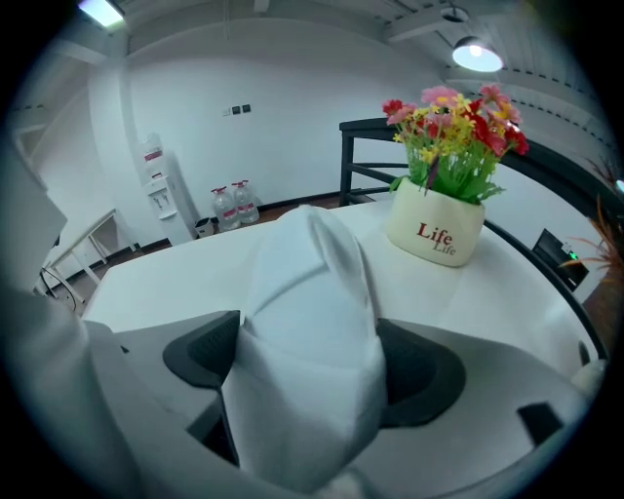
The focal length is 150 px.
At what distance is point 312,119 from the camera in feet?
5.366

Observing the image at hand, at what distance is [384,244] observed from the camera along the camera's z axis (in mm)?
193

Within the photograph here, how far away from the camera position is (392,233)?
0.189 metres

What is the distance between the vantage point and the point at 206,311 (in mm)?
124

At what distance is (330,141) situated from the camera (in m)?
1.905

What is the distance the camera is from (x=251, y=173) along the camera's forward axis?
181.5cm

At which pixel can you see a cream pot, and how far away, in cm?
(436, 227), 14.2 cm

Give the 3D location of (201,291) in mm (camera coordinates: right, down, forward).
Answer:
(-125, 53, 143)

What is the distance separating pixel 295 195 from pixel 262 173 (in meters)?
0.603

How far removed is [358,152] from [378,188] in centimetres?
161.8

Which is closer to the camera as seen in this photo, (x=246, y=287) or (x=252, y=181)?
(x=246, y=287)

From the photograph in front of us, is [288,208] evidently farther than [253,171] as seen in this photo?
Yes

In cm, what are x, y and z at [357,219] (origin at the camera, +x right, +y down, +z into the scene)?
(8.3, -4.6, 24.9)

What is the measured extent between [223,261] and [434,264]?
27.6cm

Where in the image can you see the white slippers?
(307,323)

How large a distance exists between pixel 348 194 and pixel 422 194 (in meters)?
0.813

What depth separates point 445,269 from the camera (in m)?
0.146

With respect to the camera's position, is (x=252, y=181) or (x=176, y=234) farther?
(x=252, y=181)

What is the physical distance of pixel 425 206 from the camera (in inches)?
5.60
